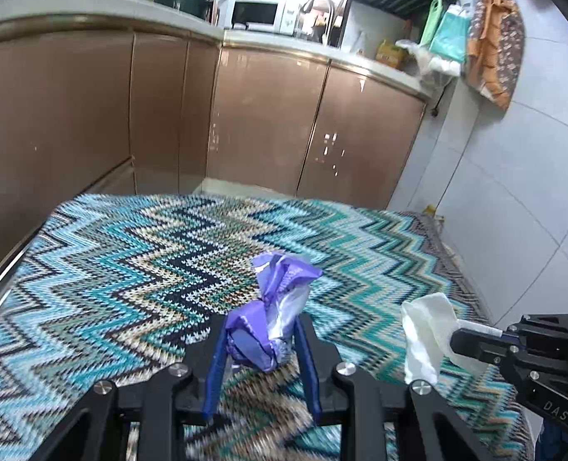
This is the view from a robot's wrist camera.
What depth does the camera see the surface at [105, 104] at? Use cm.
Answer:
roughly 35.7 centimetres
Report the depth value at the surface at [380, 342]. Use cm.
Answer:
roughly 21.0 centimetres
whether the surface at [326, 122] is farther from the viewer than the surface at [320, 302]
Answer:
yep
